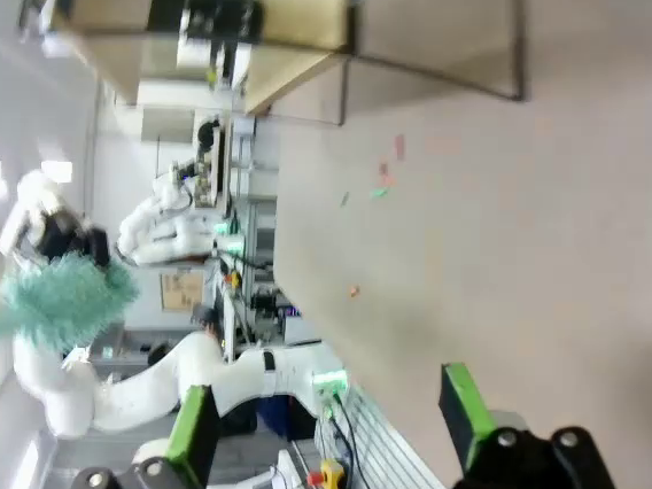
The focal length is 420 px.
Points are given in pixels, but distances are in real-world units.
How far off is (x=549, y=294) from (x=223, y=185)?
1.949 meters

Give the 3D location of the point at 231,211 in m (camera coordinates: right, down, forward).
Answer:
(-0.506, -0.178, 2.203)

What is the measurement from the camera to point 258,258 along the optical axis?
2148mm

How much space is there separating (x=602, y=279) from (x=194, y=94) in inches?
185.73

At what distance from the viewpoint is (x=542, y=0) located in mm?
262

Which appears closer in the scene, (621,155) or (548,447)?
(548,447)

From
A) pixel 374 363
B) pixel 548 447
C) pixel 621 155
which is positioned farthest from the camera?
pixel 374 363

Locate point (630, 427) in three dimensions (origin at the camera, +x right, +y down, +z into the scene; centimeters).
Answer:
(19.4, 11.2, 19.5)

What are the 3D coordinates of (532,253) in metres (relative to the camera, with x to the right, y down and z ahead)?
(0.163, 0.006, 0.304)

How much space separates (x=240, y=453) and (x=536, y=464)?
336.7 centimetres

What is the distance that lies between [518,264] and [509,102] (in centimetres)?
13.6

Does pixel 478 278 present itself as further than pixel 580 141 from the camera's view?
Yes

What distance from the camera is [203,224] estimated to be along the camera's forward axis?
6.983 ft

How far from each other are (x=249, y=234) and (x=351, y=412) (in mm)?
1415

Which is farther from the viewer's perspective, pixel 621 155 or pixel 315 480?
pixel 315 480

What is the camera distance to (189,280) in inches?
105.29

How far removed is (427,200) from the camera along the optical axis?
1.481 ft

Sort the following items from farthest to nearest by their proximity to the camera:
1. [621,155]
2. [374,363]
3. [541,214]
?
1. [374,363]
2. [541,214]
3. [621,155]

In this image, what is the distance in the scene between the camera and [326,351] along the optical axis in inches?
35.75

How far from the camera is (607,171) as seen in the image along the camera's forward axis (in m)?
0.232

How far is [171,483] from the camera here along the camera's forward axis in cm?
8.0

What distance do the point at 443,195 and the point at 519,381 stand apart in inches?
7.95

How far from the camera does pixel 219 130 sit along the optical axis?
6.626 feet
